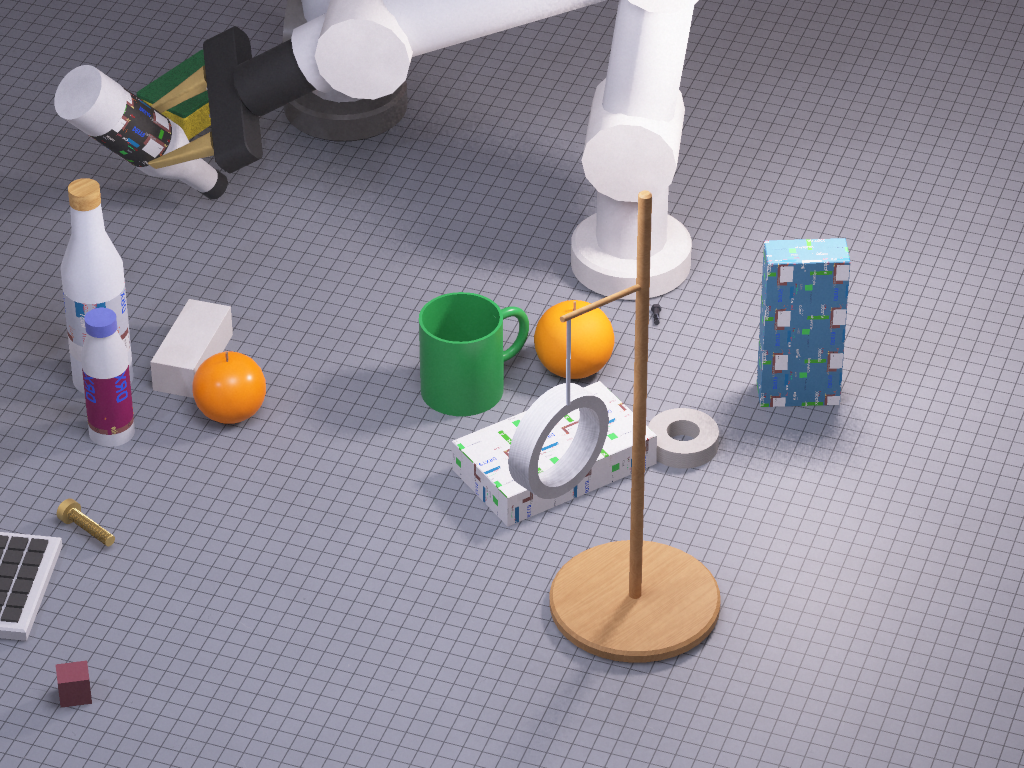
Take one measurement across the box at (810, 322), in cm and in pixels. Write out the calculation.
Actual size ≈ 8.2 cm
Edge pixels: (760, 320), (845, 324)
Size in pixels = sqrt((845 - 760)^2 + (324 - 320)^2) = 85 px
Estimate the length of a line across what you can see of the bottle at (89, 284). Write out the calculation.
Actual size ≈ 5.8 cm
Edge pixels: (63, 288), (124, 281)
Size in pixels = sqrt((124 - 63)^2 + (288 - 281)^2) = 61 px
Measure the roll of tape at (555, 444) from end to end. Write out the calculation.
Actual size ≈ 9.8 cm
Edge pixels: (528, 490), (588, 391)
Size in pixels = sqrt((588 - 528)^2 + (490 - 391)^2) = 116 px
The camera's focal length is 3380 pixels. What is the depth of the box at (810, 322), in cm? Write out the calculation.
Distance from the camera = focal length * actual size / size in pixels = 3380 * 8.2 / 85 = 326.1 cm
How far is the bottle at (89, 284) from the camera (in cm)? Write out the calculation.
Distance from the camera = focal length * actual size / size in pixels = 3380 * 5.8 / 61 = 321.4 cm
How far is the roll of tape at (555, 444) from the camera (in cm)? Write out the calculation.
Distance from the camera = focal length * actual size / size in pixels = 3380 * 9.8 / 116 = 285.6 cm
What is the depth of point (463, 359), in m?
3.26
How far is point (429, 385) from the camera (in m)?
3.29
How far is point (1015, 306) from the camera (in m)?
3.43
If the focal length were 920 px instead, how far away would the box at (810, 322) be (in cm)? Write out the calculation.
Distance from the camera = focal length * actual size / size in pixels = 920 * 8.2 / 85 = 88.8 cm
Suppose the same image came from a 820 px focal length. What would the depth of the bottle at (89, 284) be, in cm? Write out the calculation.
Distance from the camera = focal length * actual size / size in pixels = 820 * 5.8 / 61 = 78.0 cm
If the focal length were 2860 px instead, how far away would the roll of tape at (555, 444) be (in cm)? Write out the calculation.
Distance from the camera = focal length * actual size / size in pixels = 2860 * 9.8 / 116 = 241.6 cm
